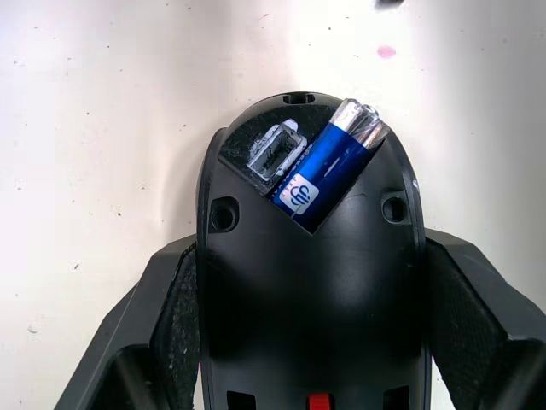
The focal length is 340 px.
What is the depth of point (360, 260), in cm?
7.9
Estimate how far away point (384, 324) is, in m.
0.078
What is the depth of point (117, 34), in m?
0.118
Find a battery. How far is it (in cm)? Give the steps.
Location: (330, 166)
Endpoints: (291, 217), (373, 109)
Apparent size = √((373 − 291)² + (217 − 109)²) = 136 px
True size ≈ 3.3 cm
Depth = focal length × true size ÷ apparent size = 340 × 3.3 ÷ 136 = 8.2 cm
